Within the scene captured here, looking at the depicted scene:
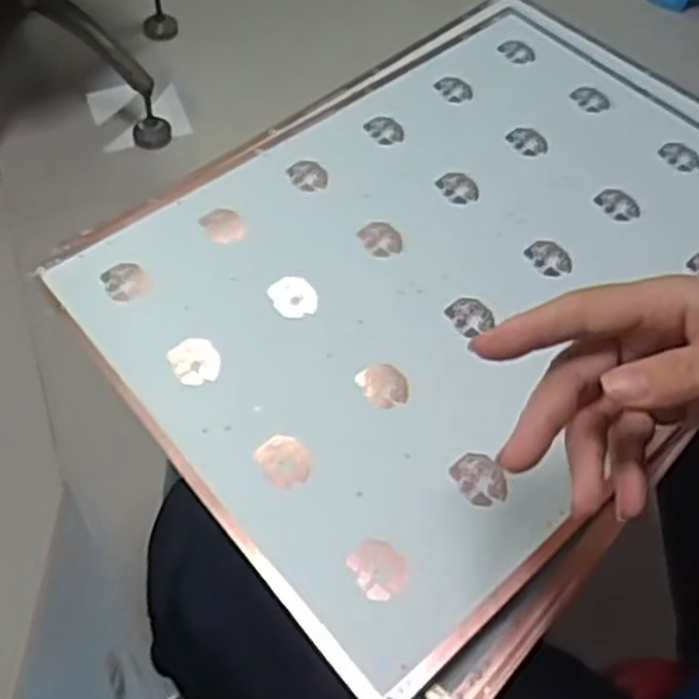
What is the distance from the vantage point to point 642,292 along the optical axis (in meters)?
0.326

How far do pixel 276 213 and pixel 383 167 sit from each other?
0.083m

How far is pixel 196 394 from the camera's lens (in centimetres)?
42.8

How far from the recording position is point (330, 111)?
21.55 inches

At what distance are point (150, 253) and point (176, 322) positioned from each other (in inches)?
1.88

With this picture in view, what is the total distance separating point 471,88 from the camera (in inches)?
22.59

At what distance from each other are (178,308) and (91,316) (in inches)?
1.88

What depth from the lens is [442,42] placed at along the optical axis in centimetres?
59.9

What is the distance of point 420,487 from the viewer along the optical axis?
0.416 meters

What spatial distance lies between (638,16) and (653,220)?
1152 mm

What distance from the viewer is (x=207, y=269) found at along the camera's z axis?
0.470m

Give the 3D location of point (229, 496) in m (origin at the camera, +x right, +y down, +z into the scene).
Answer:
(-0.057, 0.068, 0.397)

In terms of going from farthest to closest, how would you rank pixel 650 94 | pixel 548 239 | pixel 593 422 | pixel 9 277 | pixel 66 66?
pixel 66 66
pixel 9 277
pixel 650 94
pixel 548 239
pixel 593 422

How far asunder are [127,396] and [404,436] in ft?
0.474

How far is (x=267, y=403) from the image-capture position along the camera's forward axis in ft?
1.410

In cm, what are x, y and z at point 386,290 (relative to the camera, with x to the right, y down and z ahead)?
(2.1, -3.6, 47.8)

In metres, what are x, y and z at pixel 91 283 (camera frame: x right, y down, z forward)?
(-0.147, -0.038, 0.456)

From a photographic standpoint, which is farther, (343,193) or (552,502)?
(343,193)

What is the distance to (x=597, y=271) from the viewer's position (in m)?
0.499

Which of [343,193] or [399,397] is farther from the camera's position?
[343,193]

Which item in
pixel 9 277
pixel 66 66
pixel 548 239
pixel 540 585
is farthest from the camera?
pixel 66 66

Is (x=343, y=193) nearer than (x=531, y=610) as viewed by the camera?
No
